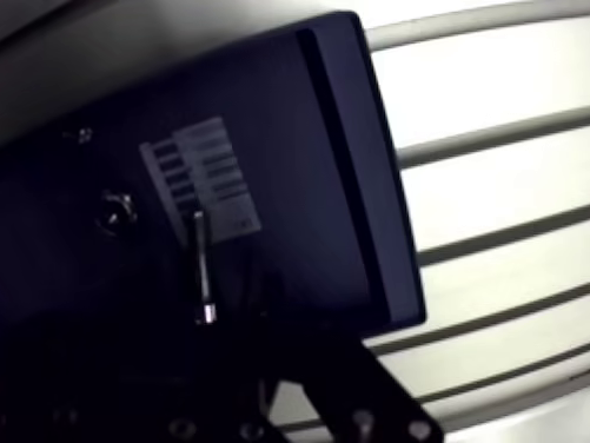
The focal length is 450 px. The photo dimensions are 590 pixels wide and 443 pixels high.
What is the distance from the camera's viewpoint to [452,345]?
0.228 metres

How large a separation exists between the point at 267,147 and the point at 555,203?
13.7 centimetres

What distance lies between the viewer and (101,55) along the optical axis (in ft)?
0.522

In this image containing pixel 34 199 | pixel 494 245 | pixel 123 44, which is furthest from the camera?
pixel 494 245

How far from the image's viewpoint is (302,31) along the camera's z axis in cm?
14.8

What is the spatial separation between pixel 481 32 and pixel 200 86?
112 millimetres

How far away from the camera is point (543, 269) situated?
0.677ft

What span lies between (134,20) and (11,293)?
0.493 ft

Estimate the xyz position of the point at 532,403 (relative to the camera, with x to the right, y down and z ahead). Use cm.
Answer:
(15.5, 11.6, 24.5)

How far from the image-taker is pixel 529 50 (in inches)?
6.29

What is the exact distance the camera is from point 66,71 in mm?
161

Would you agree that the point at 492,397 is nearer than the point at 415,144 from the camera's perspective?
No

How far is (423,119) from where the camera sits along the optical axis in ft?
0.570

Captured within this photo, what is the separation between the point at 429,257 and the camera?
0.206m

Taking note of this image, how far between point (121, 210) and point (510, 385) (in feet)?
0.796

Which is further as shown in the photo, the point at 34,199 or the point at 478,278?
the point at 478,278

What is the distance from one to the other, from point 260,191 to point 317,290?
0.053m

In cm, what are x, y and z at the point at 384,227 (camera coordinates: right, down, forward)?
(3.2, 0.2, 16.2)

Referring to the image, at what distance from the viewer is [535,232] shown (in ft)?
0.656

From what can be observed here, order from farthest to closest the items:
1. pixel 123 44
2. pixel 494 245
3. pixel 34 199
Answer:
pixel 494 245, pixel 34 199, pixel 123 44

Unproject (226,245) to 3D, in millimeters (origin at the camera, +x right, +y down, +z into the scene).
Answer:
(-29, 10, 190)

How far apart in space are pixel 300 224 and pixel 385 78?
0.068m

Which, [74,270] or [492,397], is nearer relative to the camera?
[74,270]
